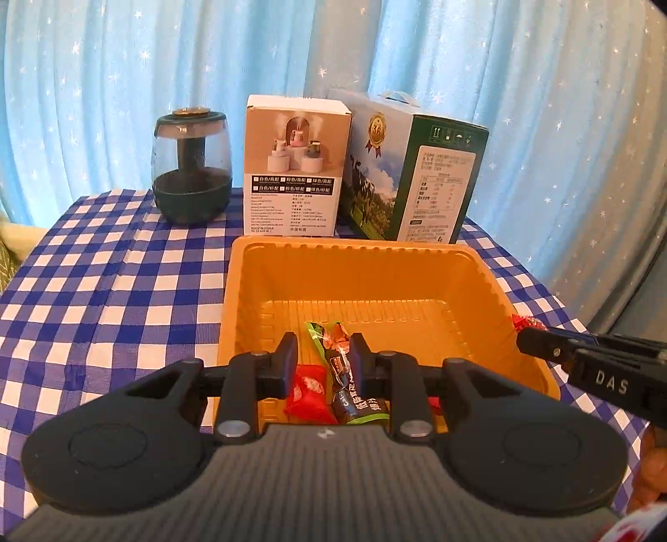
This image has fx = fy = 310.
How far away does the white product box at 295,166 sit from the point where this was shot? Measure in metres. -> 0.394 m
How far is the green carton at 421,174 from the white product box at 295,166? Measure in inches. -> 6.4 in
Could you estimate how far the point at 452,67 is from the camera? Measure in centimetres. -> 52.2 cm
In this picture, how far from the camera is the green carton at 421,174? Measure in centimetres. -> 35.0 cm
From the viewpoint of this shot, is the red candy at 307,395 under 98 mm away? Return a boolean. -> False
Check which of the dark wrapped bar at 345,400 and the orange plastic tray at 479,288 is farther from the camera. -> The orange plastic tray
